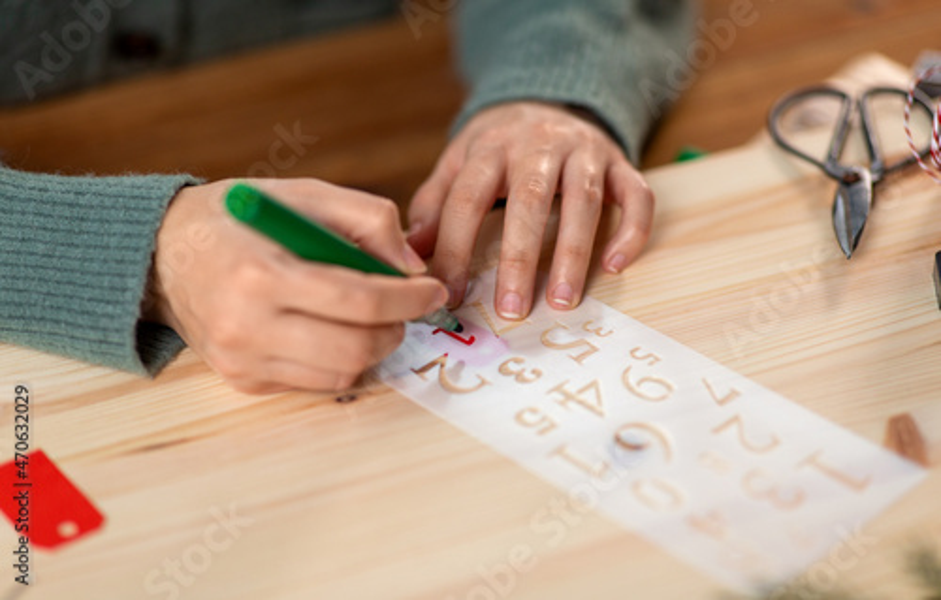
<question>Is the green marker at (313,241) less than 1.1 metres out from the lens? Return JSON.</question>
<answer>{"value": true}</answer>
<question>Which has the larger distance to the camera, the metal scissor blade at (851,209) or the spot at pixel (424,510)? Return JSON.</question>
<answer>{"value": "metal scissor blade at (851,209)"}</answer>
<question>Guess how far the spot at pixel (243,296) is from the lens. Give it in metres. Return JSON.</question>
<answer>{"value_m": 0.608}</answer>
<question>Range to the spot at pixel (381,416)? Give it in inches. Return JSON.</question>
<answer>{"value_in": 24.7}</answer>
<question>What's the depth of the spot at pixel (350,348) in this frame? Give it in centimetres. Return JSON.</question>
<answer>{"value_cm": 61.7}</answer>
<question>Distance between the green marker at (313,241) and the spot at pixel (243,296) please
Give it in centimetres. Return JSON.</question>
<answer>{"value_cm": 4.7}</answer>
